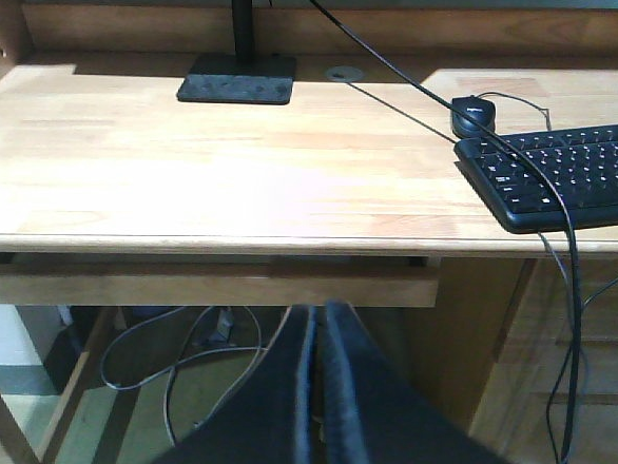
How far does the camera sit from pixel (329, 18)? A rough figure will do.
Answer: 0.83 m
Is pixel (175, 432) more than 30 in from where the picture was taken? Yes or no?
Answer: yes
